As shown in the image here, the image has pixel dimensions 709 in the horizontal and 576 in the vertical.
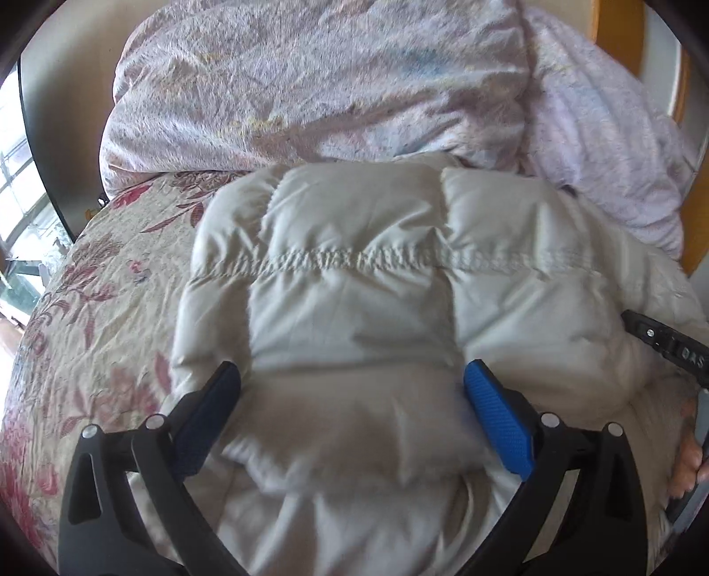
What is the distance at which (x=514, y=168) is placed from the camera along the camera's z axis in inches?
10.61

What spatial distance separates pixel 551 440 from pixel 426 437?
0.154ft

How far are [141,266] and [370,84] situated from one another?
0.29 metres

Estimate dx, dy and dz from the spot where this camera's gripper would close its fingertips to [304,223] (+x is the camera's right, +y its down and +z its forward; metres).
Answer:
(-0.024, -0.068, 0.002)

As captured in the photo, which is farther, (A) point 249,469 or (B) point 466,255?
(B) point 466,255

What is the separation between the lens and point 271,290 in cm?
12.0

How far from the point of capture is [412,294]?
113 mm

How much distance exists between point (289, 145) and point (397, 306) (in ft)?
0.79

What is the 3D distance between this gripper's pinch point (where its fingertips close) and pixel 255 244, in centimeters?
7.7

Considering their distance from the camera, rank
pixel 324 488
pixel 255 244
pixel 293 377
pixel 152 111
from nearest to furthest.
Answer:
pixel 324 488 → pixel 293 377 → pixel 255 244 → pixel 152 111

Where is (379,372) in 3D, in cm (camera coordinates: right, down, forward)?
(1.0, 3.3, 10.5)

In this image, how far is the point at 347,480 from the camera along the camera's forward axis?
0.08 m

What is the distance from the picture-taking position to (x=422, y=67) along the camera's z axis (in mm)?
221

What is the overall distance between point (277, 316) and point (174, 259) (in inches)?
6.01

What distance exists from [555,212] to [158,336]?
264 millimetres

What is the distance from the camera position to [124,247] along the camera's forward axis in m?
0.21

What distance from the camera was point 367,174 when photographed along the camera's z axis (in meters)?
0.15

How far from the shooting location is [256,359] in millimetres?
111

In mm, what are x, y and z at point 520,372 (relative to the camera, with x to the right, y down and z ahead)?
(70, 35, 95)

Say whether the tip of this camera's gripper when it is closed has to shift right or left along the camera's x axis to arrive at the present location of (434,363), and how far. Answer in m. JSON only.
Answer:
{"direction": "right", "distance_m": 0.035}

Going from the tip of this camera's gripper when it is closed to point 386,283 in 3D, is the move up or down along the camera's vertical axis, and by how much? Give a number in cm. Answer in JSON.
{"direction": "up", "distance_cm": 3.7}

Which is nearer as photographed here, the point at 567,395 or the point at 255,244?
the point at 567,395

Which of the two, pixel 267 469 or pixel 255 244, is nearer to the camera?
pixel 267 469

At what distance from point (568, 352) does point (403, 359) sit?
78 millimetres

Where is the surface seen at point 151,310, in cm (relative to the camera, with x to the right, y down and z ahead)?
(-15.4, 1.6, 16.5)

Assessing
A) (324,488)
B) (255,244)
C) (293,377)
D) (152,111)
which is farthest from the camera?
(152,111)

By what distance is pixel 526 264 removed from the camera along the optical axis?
0.11 metres
